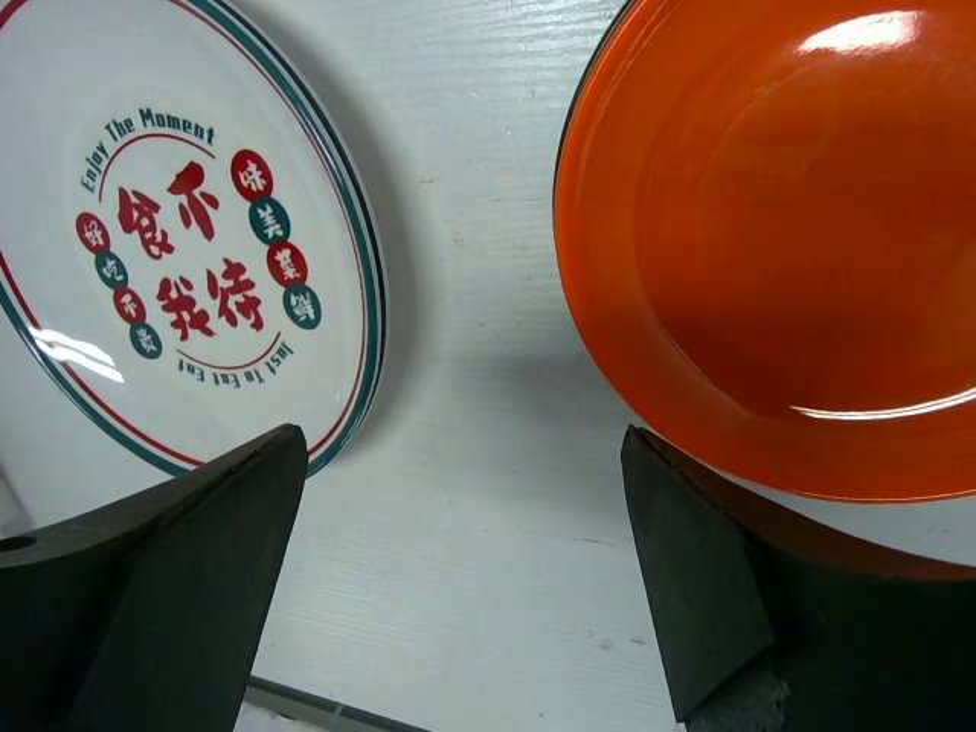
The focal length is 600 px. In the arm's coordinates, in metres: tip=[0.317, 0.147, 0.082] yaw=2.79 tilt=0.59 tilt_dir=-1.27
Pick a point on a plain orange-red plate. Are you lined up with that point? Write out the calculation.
Plain orange-red plate: at (767, 174)
Spot straight below the gripper: (546, 346)
Gap right in the picture ≈ 0.061 m
Gap up in the picture ≈ 0.061 m
Picture right, in the arm's axes = (cos(yaw), sin(yaw)) = (cos(2.79), sin(2.79)) = (-0.939, 0.344)
Picture up, in the arm's axes = (-sin(yaw), cos(yaw)) = (-0.344, -0.939)
Move = gap right × picture right + gap up × picture up = 0.061 × (-0.939, 0.344) + 0.061 × (-0.344, -0.939) = (-0.078, -0.036) m
Goal = tip + move = (0.317, 0.147) + (-0.078, -0.036) = (0.239, 0.111) m
Distance to move = √((-0.078)² + (-0.036)²) = 0.086 m
Lined up (within 0.02 m)? 0.086 ≥ 0.02, so no
